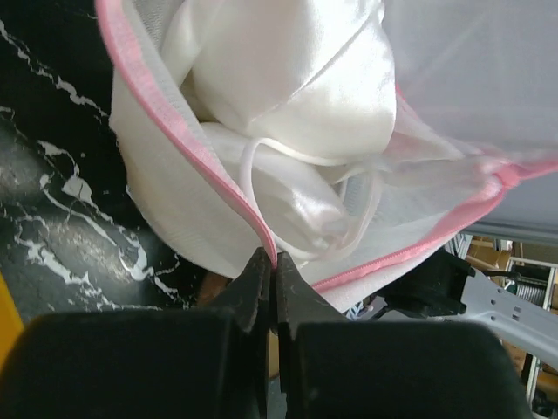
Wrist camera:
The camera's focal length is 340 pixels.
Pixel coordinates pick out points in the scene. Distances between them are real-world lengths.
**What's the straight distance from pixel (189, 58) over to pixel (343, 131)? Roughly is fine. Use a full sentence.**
distance from pixel (189, 58) to pixel (343, 131) is roughly 10 centimeters

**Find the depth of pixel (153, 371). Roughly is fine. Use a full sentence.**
The camera is separated from pixel (153, 371) by 3 centimeters.

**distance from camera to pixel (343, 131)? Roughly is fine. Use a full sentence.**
The estimated depth of pixel (343, 131) from the camera is 21 centimeters.

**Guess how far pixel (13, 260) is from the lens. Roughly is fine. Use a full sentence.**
Seen from the camera, pixel (13, 260) lies at a depth of 21 centimeters.

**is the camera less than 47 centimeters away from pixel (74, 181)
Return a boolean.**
True

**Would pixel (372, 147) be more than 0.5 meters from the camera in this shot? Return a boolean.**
False

